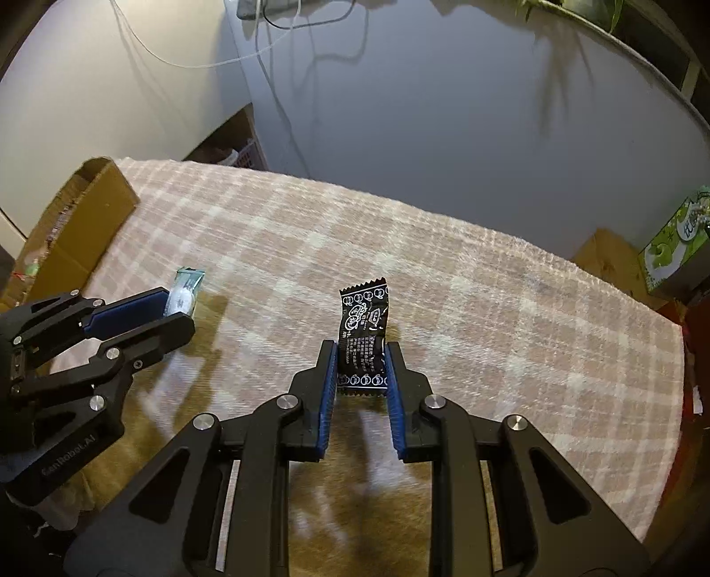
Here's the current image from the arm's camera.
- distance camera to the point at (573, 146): 371 millimeters
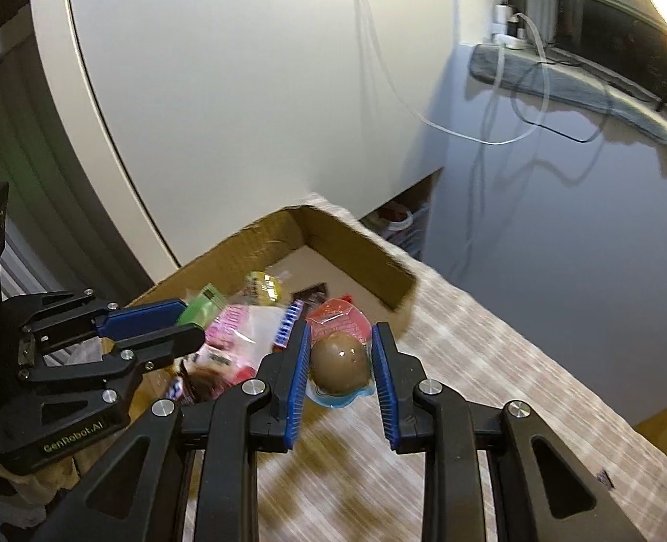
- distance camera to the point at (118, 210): 260 millimeters
